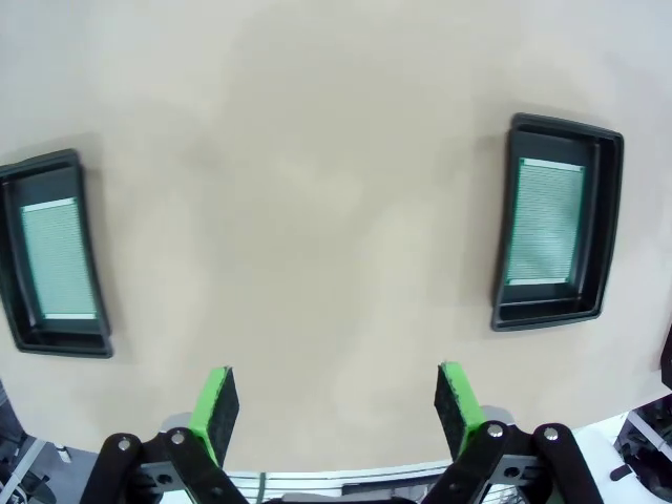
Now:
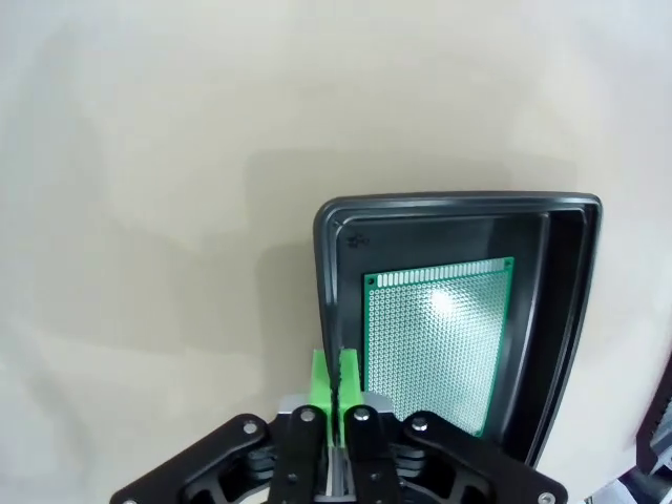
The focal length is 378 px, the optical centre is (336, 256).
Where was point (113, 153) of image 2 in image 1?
[415, 78]
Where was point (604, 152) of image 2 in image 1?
[626, 126]
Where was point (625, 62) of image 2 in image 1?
[639, 80]
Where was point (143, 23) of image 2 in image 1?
[432, 24]
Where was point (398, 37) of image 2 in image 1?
[534, 57]
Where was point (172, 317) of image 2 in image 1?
[428, 164]
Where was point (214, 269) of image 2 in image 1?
[453, 142]
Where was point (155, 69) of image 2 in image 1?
[438, 47]
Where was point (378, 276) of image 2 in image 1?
[525, 159]
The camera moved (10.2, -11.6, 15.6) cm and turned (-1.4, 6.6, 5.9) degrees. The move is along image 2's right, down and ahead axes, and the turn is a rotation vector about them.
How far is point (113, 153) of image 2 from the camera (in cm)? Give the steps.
Same point in image 1: (415, 78)
Lens distortion: too large to triangulate
Depth by eye ~ 12.5 cm
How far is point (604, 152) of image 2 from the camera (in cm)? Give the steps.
Same point in image 1: (626, 126)
Lens distortion: too large to triangulate
Depth by eye ~ 17.1 cm
